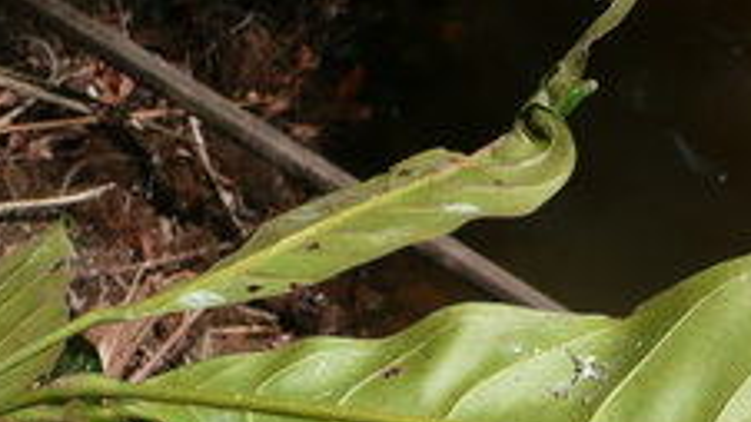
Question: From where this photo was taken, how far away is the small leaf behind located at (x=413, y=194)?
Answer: That's 50 centimetres.

